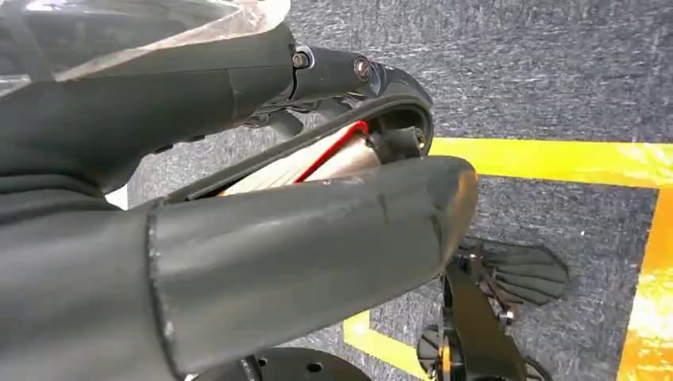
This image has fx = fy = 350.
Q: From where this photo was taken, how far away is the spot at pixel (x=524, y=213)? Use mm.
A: 540
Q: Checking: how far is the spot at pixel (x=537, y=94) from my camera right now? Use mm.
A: 517
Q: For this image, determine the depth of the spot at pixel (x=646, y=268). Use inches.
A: 18.0
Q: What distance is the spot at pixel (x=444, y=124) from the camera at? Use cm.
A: 60.7
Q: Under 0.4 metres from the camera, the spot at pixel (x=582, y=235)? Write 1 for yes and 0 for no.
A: 0
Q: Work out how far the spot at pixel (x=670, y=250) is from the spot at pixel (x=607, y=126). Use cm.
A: 17.8
